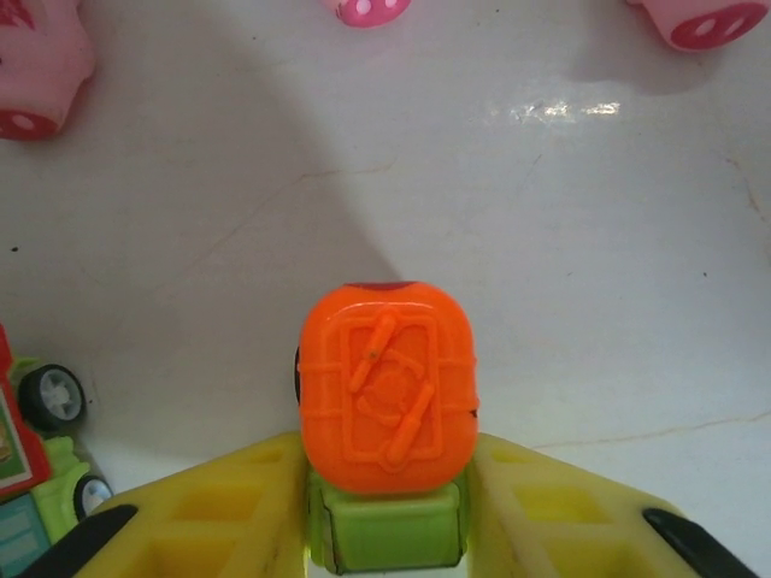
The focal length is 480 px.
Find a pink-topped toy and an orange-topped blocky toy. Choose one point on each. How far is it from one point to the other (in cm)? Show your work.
Pink-topped toy: pixel (46, 53), depth ~ 9.4 cm
Orange-topped blocky toy: pixel (389, 402), depth ~ 7.1 cm
Offset in the image plane ~ 9.4 cm
Depth offset = 9.4 - 7.1 = 2.3 cm
Straight-line distance = sqrt(offset in the image plane**2 + depth offset**2) = sqrt(9.4**2 + 2.3**2) = 9.7 cm
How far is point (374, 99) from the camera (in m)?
0.108
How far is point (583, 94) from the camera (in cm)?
10.7
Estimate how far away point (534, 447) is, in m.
0.095
